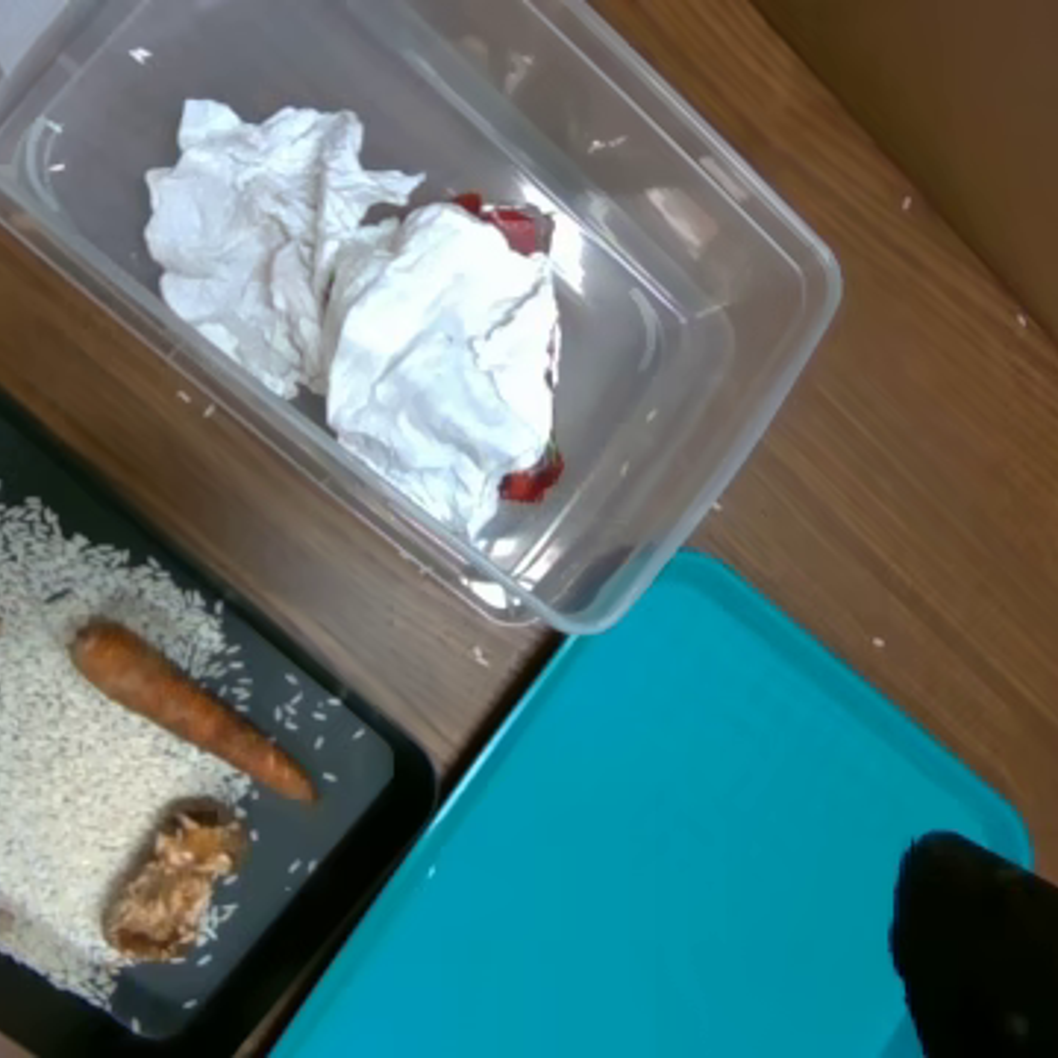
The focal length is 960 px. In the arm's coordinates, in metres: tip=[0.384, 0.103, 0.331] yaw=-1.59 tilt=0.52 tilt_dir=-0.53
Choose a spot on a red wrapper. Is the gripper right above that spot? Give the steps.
Red wrapper: pixel (506, 230)
Spot straight below the gripper: (233, 603)
Error right in the picture ≈ 0.107 m
Error up in the picture ≈ 0.158 m
Picture right, in the arm's axes = (cos(yaw), sin(yaw)) = (cos(-1.59), sin(-1.59)) = (-0.019, -1.000)
Picture up, in the arm's axes = (-sin(yaw), cos(yaw)) = (1.000, -0.019)
Move = error right × picture right + error up × picture up = 0.107 × (-0.019, -1.000) + 0.158 × (1.000, -0.019) = (0.156, -0.110) m
Target = tip + move = (0.384, 0.103) + (0.156, -0.110) = (0.540, -0.007) m
Length of the move = √(0.156² + (-0.110)²) = 0.191 m
Lined up (within 0.02 m)? 0.191 ≥ 0.02, so no
